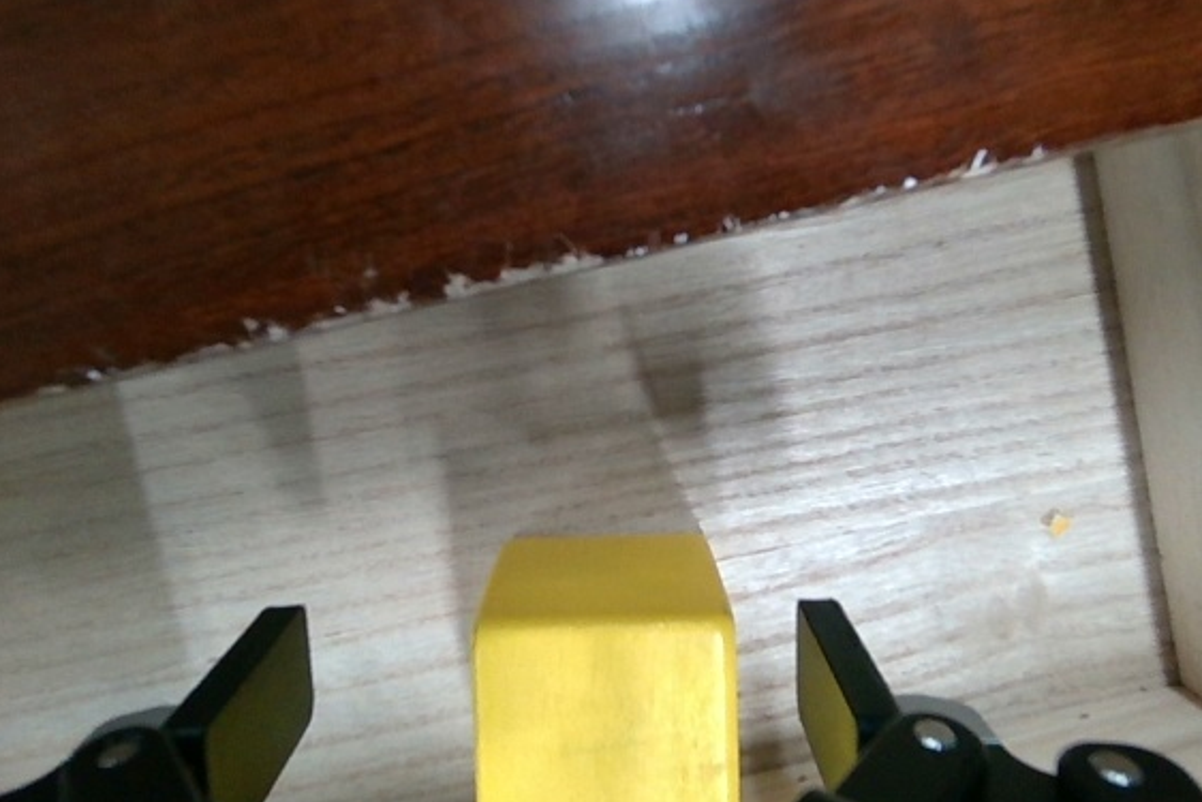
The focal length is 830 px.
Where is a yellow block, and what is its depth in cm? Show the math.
Position in the image: (604, 676)
Endpoints: (473, 679), (736, 679)
Apparent size = 736 − 473 = 263 px
Physical size ≈ 4.8 cm
Distance from the camera = focal length × physical size ÷ apparent size = 830 × 4.8 ÷ 263 = 15.1 cm
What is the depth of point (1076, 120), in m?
0.107
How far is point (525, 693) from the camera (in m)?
0.150
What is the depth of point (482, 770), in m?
0.151
